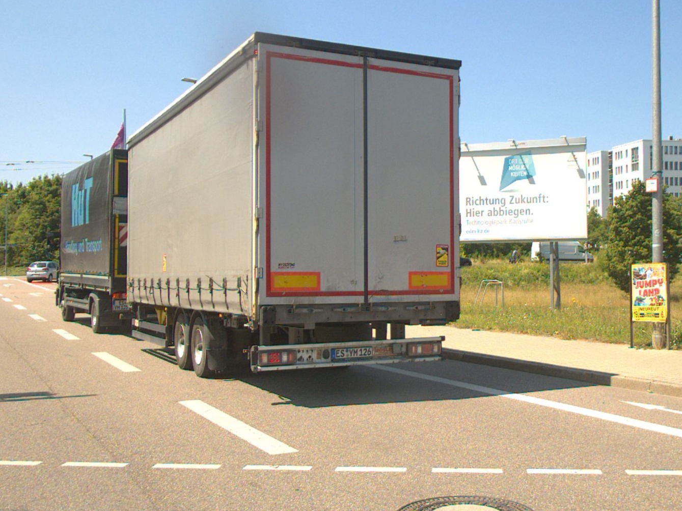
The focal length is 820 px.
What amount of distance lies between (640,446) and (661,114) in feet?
23.3

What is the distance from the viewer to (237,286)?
29.7ft

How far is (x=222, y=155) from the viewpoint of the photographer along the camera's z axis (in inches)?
392

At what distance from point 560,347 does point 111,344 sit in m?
8.82

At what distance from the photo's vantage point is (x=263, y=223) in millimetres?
8540

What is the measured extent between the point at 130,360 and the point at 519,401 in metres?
7.26

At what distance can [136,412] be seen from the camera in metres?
8.74

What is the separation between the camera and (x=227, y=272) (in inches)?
386

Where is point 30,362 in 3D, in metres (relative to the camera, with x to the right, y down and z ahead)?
(-4.96, 1.64, 13.63)

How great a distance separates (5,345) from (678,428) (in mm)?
13343

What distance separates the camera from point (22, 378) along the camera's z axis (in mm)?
11668

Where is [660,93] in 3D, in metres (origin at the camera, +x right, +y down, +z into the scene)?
(4.90, -2.37, 12.29)

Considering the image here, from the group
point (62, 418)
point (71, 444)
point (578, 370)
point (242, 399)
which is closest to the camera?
point (71, 444)

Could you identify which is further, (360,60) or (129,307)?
(129,307)

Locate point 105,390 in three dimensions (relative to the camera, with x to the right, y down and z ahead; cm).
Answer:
(-287, 158, 1036)

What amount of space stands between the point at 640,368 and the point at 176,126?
7.15 m

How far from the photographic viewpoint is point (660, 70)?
12341 mm

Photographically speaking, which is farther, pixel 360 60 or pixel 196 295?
pixel 196 295

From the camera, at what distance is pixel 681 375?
9.69 m

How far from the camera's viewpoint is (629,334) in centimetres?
1343

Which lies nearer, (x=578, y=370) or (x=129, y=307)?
(x=578, y=370)

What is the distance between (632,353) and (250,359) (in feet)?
18.2

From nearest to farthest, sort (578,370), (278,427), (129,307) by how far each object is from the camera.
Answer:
(278,427)
(578,370)
(129,307)
